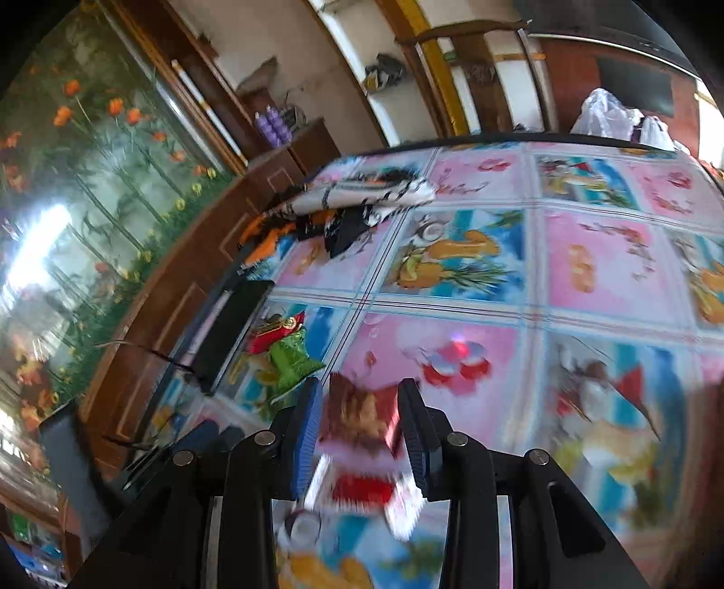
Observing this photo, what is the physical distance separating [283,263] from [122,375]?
34.30 inches

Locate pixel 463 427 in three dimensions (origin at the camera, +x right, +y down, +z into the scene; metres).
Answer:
(0.065, 0.070, 0.151)

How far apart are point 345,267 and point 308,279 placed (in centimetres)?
4.8

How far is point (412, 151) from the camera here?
16.55 inches

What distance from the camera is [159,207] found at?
0.877 meters

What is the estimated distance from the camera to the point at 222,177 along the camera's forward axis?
106.9cm

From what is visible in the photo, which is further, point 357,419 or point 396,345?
point 396,345

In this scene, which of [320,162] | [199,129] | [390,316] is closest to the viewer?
[390,316]

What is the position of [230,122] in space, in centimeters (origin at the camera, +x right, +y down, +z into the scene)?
(-68.4, -102.2, 112.0)

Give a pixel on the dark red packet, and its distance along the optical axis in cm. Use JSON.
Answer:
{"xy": [362, 416], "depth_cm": 15.5}

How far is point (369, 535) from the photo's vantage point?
0.131 metres

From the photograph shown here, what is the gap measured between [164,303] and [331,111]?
1315 mm

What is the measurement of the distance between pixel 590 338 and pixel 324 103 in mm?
1664

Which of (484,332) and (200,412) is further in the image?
(200,412)

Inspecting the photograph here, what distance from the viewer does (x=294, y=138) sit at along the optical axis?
118.8cm

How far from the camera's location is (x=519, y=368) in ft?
0.512

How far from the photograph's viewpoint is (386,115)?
1105mm

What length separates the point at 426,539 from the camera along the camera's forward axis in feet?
0.384
